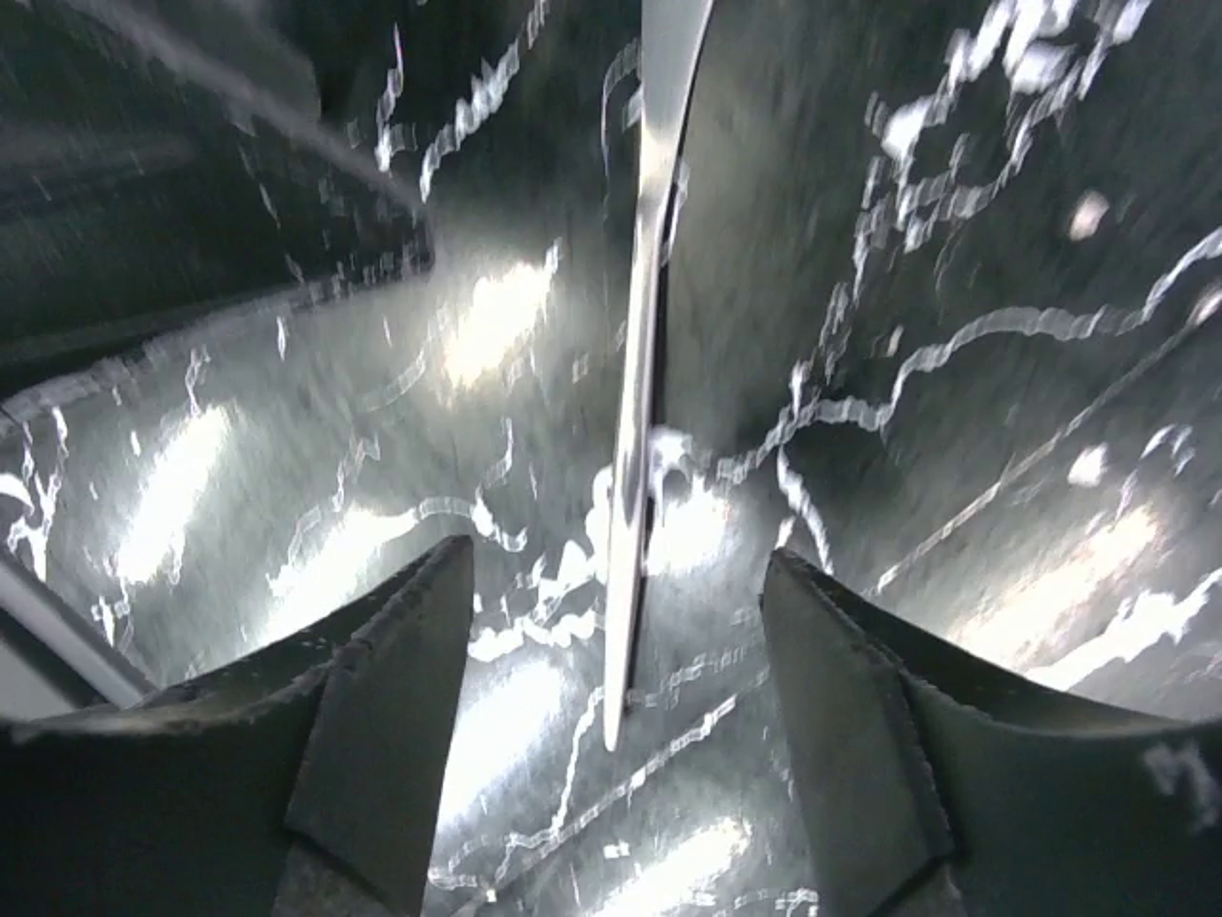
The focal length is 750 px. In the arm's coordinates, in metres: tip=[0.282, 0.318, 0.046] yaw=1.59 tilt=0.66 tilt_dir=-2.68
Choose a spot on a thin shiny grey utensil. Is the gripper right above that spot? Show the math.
Thin shiny grey utensil: pixel (680, 52)
Spot straight below the gripper: (658, 506)
Error right in the image ≈ 0.005 m
Error up in the image ≈ 0.098 m
Image right, in the arm's axes = (cos(yaw), sin(yaw)) = (cos(1.59), sin(1.59)) = (-0.019, 1.000)
Image up, in the arm's axes = (-sin(yaw), cos(yaw)) = (-1.000, -0.019)
Move = error right · image right + error up · image up = 0.005 · (-0.019, 1.000) + 0.098 · (-1.000, -0.019) = (-0.098, 0.003) m
Goal = tip + move = (0.282, 0.318) + (-0.098, 0.003) = (0.184, 0.321) m
Distance to move = √((-0.098)² + 0.003²) = 0.098 m
Lined up (within 0.02 m)? 0.098 ≥ 0.02, so no
